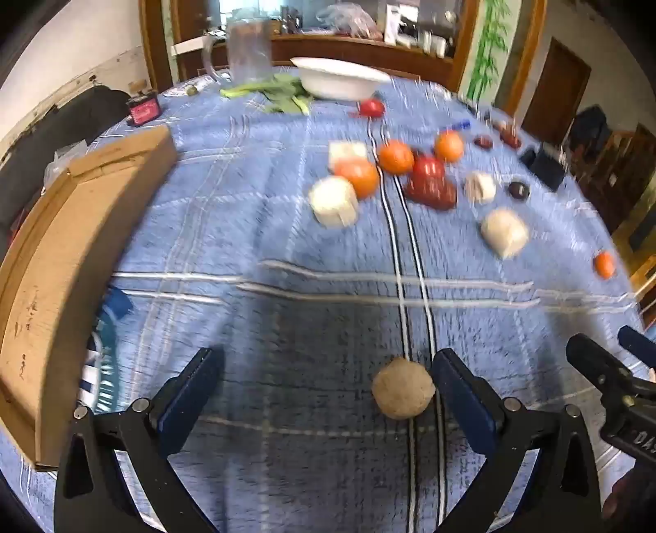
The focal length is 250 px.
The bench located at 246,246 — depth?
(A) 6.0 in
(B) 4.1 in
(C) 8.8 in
(A) 6.0 in
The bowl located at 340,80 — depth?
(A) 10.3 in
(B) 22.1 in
(A) 10.3 in
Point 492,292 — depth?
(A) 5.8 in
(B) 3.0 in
(A) 5.8 in
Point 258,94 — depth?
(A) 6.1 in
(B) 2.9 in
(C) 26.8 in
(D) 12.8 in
(D) 12.8 in
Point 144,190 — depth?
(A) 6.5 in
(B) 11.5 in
(A) 6.5 in
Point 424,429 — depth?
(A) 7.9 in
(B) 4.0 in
(B) 4.0 in
